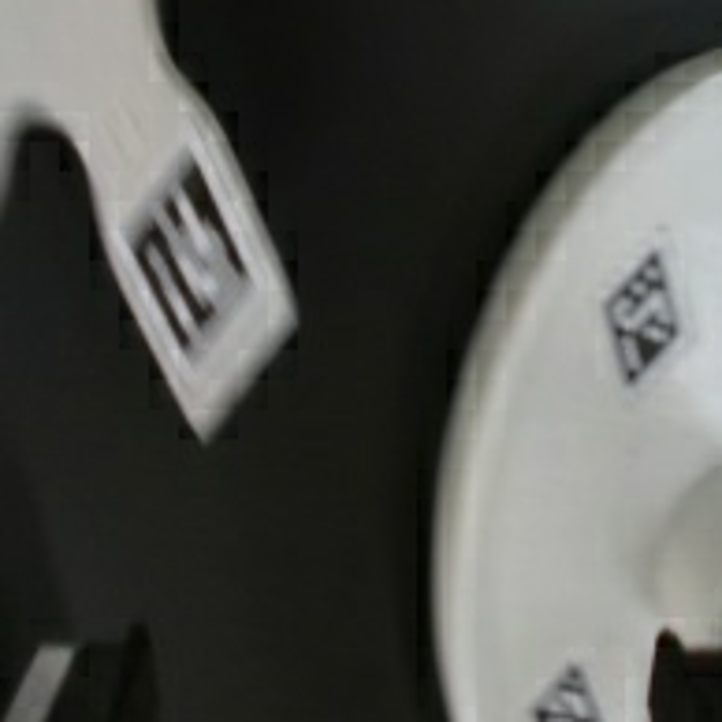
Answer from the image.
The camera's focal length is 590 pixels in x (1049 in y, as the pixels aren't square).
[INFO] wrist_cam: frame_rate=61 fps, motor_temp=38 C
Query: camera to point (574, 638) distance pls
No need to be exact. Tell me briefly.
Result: Roughly 213 millimetres.
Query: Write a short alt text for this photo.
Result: A white disc and a forked white piece, both with black-and-white square markers, against a dark background.
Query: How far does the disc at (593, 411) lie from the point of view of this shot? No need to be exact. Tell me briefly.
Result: Approximately 196 millimetres.
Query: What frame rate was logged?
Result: 61 fps
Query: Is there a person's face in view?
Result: No, there is no face in view.
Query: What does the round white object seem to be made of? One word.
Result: Plastic
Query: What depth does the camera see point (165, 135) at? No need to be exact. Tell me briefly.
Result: 134 millimetres from the camera.
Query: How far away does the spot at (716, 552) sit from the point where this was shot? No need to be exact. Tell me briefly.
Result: Roughly 190 millimetres from the viewpoint.
